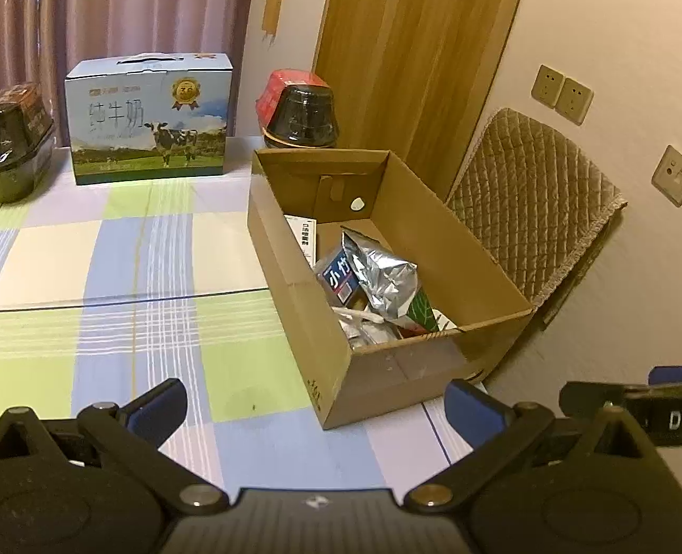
Query: Please compute the straight-line distance between the checked tablecloth at (61, 268) and the red-lidded black tub at (298, 110). Roughly is fine. Answer in a sentence.
Result: The distance separating the checked tablecloth at (61, 268) and the red-lidded black tub at (298, 110) is roughly 433 mm.
Query: Please compute the straight-line distance between the surface at (409, 193) and the surface at (217, 121). Roughly is fine. Answer in a sentence.
Result: The distance separating the surface at (409, 193) and the surface at (217, 121) is roughly 330 mm.
Query: Please compute the straight-line distance between the surface at (231, 251) and the surface at (310, 304). Roughly is fine. Answer in a sentence.
Result: The distance separating the surface at (231, 251) and the surface at (310, 304) is roughly 232 mm.
Query: Please compute the straight-line distance between the surface at (473, 175) and the surface at (650, 245). Roughly is fine. Answer in a sentence.
Result: The distance separating the surface at (473, 175) and the surface at (650, 245) is roughly 490 mm.
Query: Find out if the checked tablecloth at (61, 268) is farther than 660 mm from the camera
Result: No
Query: What's the range from the camera to the red-lidded black tub at (298, 110)? Roughly is fine. Answer in a sentence.
Result: From where the picture was taken, the red-lidded black tub at (298, 110) is about 596 mm away.
Query: which one is more distant the surface at (409, 193) or the surface at (310, 304)
Answer in a sentence.
Result: Ranking the surface at (409, 193) and the surface at (310, 304) by depth, the farther comes out as the surface at (409, 193).
Query: I'd like the distance from the camera to the surface at (473, 175). Roughly is fine. Answer in a sentence.
Result: Measured from the camera, the surface at (473, 175) is 963 mm away.
